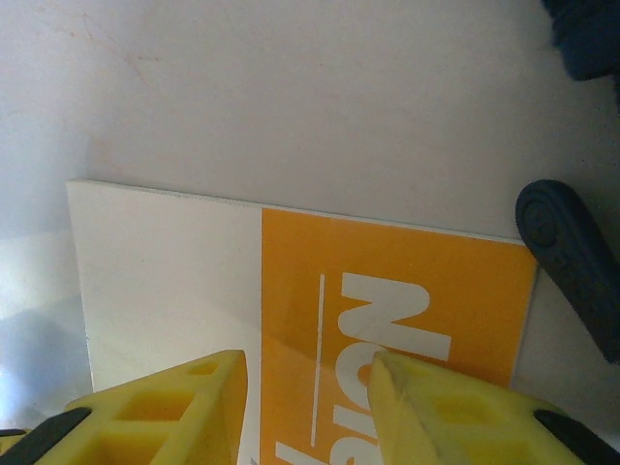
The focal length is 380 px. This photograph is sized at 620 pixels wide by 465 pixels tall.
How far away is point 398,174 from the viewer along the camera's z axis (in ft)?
0.260

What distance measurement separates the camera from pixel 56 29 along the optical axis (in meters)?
0.117

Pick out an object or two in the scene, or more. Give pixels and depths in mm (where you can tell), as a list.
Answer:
- dark bag strap (572, 262): 60 mm
- orange band (387, 309)

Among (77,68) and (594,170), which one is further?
(77,68)

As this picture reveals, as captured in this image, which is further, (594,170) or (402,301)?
(402,301)

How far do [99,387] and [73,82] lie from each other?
112 millimetres

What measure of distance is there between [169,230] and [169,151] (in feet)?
0.075

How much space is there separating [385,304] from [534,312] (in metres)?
0.030

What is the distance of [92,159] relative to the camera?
12.2 cm

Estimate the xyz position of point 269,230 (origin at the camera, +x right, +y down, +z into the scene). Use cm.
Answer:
(-1.0, -0.1, 9.6)

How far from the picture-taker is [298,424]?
0.105 m

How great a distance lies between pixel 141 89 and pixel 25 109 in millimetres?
59

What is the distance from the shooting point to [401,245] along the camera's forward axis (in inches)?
3.21

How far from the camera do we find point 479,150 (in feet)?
0.235

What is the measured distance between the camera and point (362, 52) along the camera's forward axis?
0.077 m

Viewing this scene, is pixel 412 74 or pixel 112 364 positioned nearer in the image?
pixel 412 74

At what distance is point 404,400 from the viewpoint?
7.0cm

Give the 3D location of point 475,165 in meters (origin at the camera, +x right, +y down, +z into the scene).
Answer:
(0.032, -0.013, 0.072)
